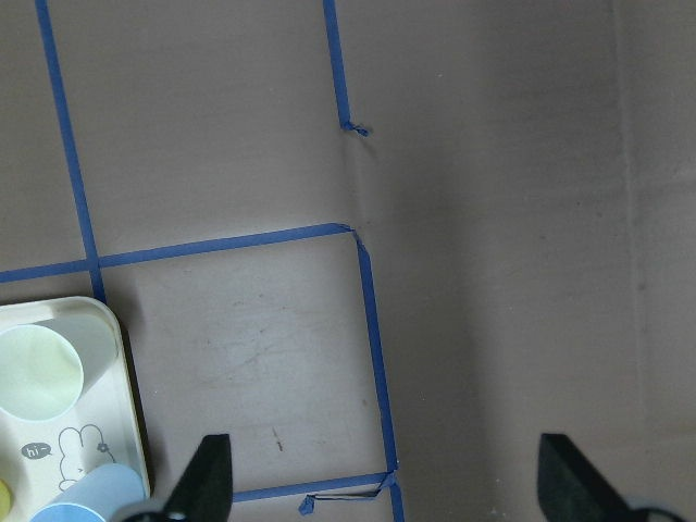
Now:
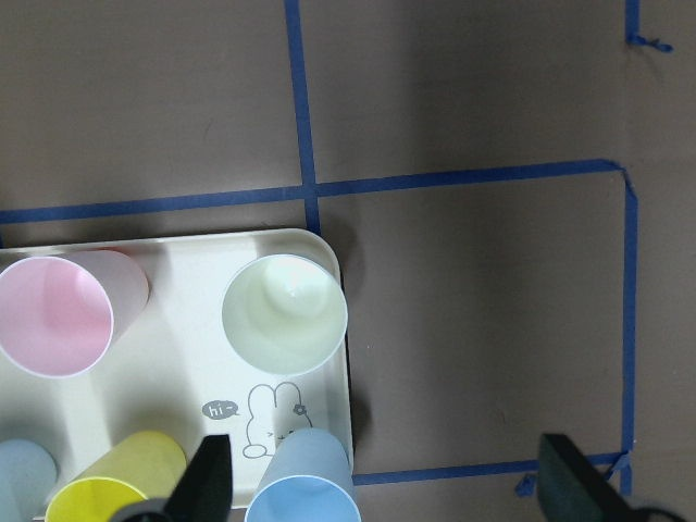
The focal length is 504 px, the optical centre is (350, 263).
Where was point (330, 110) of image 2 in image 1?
[101, 196]
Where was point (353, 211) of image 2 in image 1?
[130, 277]
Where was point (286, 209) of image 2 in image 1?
[73, 280]
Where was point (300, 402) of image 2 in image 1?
[102, 441]
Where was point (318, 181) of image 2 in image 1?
[99, 254]
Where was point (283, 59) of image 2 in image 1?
[59, 157]
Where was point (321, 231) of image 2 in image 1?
[106, 297]
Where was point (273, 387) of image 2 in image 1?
[78, 429]
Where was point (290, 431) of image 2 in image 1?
[96, 466]
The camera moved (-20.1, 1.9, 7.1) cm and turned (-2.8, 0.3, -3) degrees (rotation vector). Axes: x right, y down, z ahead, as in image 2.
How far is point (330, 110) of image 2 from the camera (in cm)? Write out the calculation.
In image 1: (101, 196)
Lens distortion: small
With the camera's turn undone = (101, 196) rotated by (2.8, -0.3, 3) degrees = (100, 157)
Parallax in x = 100 − 330 = -230 px
Pixels from centre = 100 − 350 = -250 px
Depth = (focal length × move right − pixels from centre × move ahead) ÷ parallax = (504 × (-20.1) − (-250) × 7.1) ÷ (-230) = (-10130.4 − (-1775)) ÷ (-230) = -8355.4 ÷ (-230) = 36.3 cm
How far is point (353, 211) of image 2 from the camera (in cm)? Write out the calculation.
In image 1: (130, 277)
Lens distortion: small
With the camera's turn undone = (130, 277) rotated by (2.8, -0.3, 3) degrees = (127, 241)
Parallax in x = 127 − 353 = -226 px
Pixels from centre = 127 − 350 = -223 px
Depth = (focal length × move right − pixels from centre × move ahead) ÷ parallax = (504 × (-20.1) − (-223) × 7.1) ÷ (-226) = (-10130.4 − (-1583.3)) ÷ (-226) = -8547.1 ÷ (-226) = 37.8 cm
